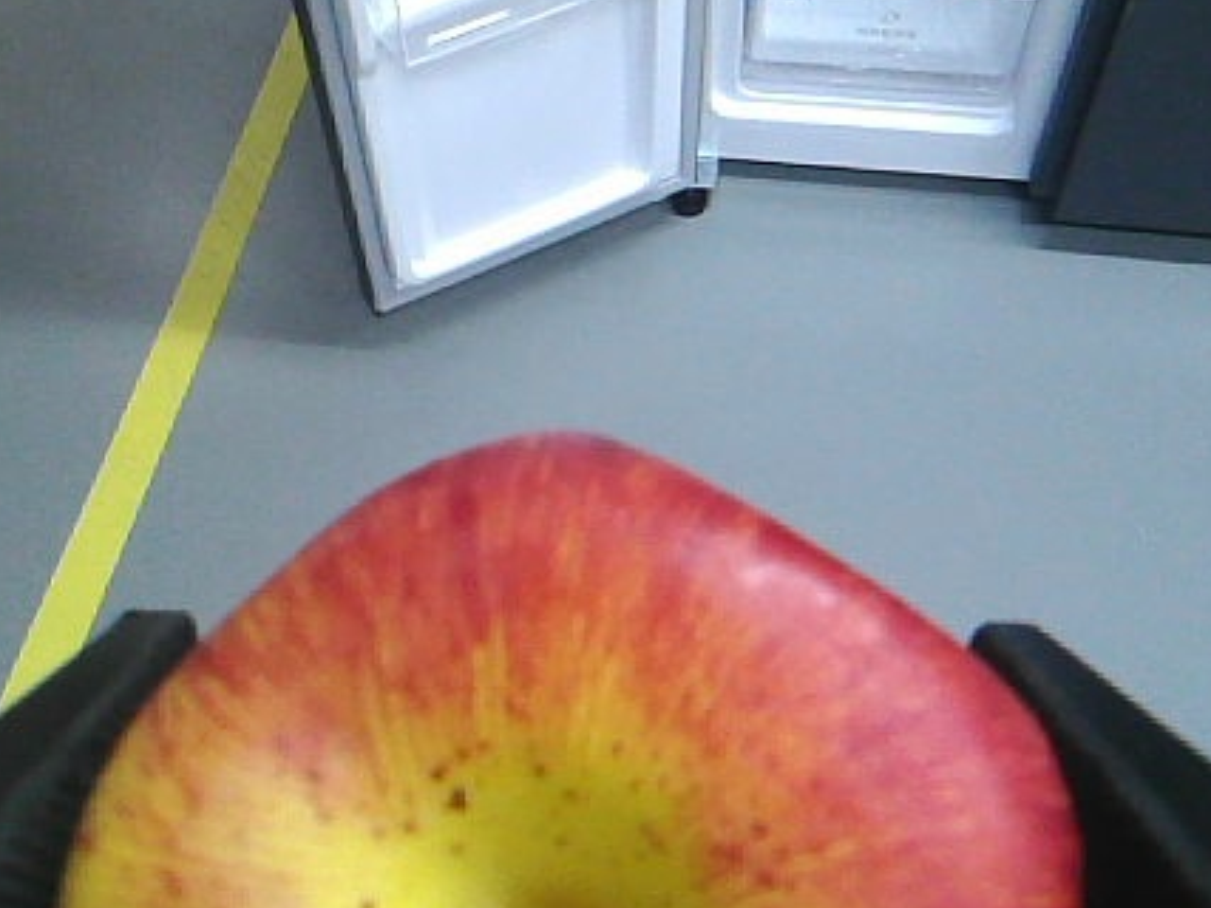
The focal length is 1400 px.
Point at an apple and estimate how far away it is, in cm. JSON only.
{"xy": [568, 784], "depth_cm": 8.9}
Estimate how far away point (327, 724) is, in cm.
9.1
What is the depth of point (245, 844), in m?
0.087
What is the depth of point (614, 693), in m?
0.091
